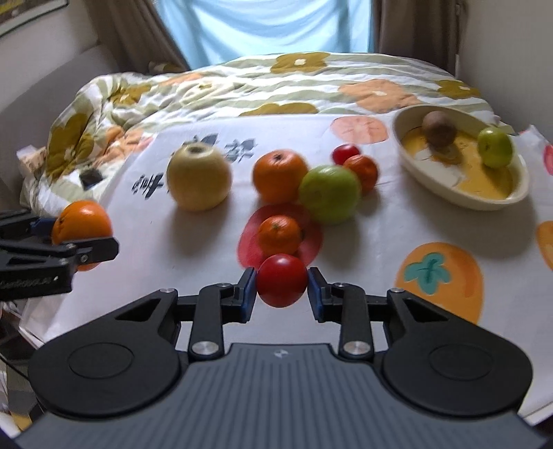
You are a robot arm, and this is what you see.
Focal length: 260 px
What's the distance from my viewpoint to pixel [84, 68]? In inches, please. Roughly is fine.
I'd estimate 39 inches.
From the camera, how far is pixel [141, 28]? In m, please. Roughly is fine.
Estimated at 1.16 meters.
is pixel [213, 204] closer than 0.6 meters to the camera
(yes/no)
yes
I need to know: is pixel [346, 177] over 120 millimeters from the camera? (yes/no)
yes
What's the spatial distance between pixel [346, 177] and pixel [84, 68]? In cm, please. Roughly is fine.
The distance is about 164 centimeters.
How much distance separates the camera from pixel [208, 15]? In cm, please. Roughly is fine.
Around 122 centimeters.
